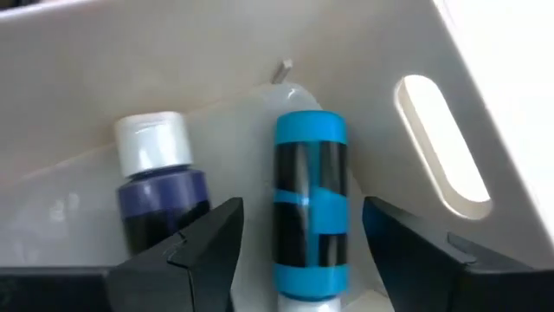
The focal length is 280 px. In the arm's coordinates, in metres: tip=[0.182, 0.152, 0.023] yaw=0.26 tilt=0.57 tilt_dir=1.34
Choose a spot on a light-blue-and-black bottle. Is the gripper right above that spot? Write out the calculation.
Light-blue-and-black bottle: pixel (312, 204)
Going straight down, the gripper lands at: (305, 207)
Error right in the picture ≈ -0.002 m
Error up in the picture ≈ 0.001 m
Picture right, in the arm's axes = (cos(yaw), sin(yaw)) = (cos(0.26), sin(0.26)) = (0.966, 0.257)
Picture up, in the arm's axes = (-sin(yaw), cos(yaw)) = (-0.257, 0.966)
Move = error right × picture right + error up × picture up = -0.002 × (0.966, 0.257) + 0.001 × (-0.257, 0.966) = (-0.002, 0.000) m
Goal = tip + move = (0.182, 0.152) + (-0.002, 0.000) = (0.180, 0.152) m
Distance to move = √((-0.002)² + 0.000²) = 0.002 m
Lined up (within 0.02 m)? 0.002 < 0.02, so yes
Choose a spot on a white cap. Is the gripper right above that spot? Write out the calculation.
White cap: pixel (154, 144)
Going straight down, the gripper lands at: (305, 207)
Error right in the picture ≈ -0.057 m
Error up in the picture ≈ 0.023 m
Picture right, in the arm's axes = (cos(yaw), sin(yaw)) = (cos(0.26), sin(0.26)) = (0.966, 0.257)
Picture up, in the arm's axes = (-sin(yaw), cos(yaw)) = (-0.257, 0.966)
Move = error right × picture right + error up × picture up = -0.057 × (0.966, 0.257) + 0.023 × (-0.257, 0.966) = (-0.061, 0.008) m
Goal = tip + move = (0.182, 0.152) + (-0.061, 0.008) = (0.121, 0.160) m
Distance to move = √((-0.061)² + 0.008²) = 0.062 m
Lined up (within 0.02 m)? 0.062 ≥ 0.02, so no
